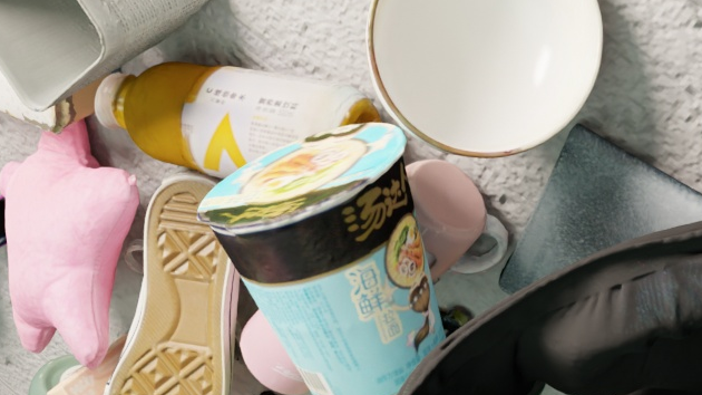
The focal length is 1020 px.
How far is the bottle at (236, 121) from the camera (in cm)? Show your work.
Edge pixels: (96, 97), (380, 121)
Actual span ≈ 17.5 cm
Span in the image = √((380 − 96)² + (121 − 97)²) = 285 px
Depth = focal length × actual span ÷ span in the image = 1020 × 17.5 ÷ 285 = 62.6 cm
